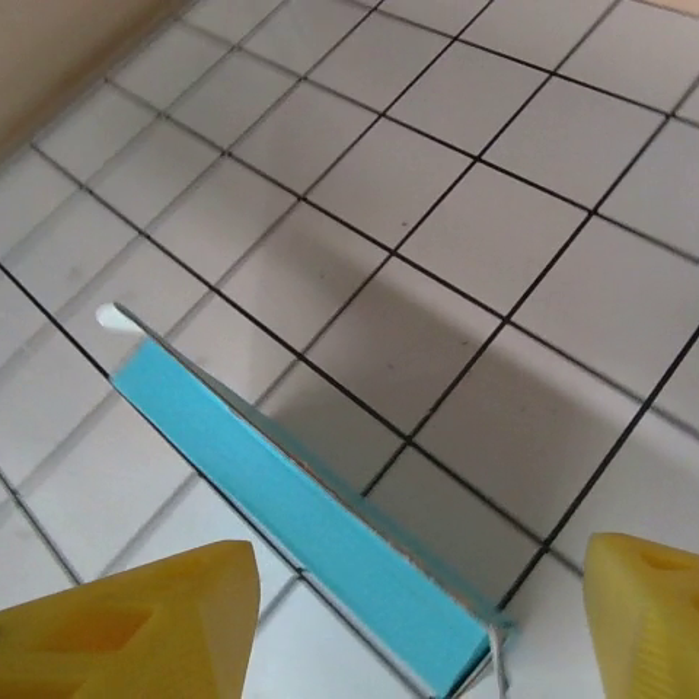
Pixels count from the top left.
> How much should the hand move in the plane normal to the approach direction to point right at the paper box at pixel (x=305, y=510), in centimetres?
Move 4.0 cm left and 7.5 cm down.
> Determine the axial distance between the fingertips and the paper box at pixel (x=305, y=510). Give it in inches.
Estimated 3.8 in.
